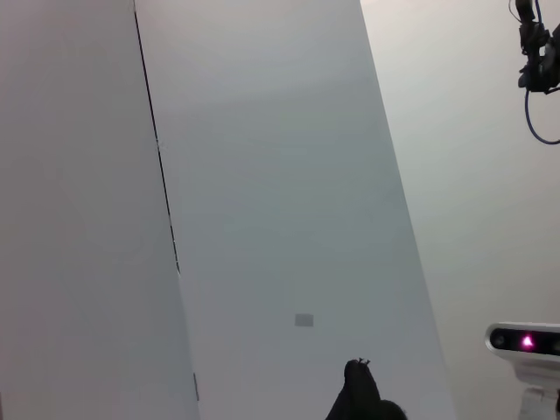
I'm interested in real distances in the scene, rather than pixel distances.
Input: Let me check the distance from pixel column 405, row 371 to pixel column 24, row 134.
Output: 64.5 cm
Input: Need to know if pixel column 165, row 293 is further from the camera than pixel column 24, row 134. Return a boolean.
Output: true
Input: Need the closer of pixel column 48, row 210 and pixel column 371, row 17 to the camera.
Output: pixel column 48, row 210
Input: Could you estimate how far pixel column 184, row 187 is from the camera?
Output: 95.4 cm
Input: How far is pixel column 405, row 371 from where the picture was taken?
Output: 84.0 cm
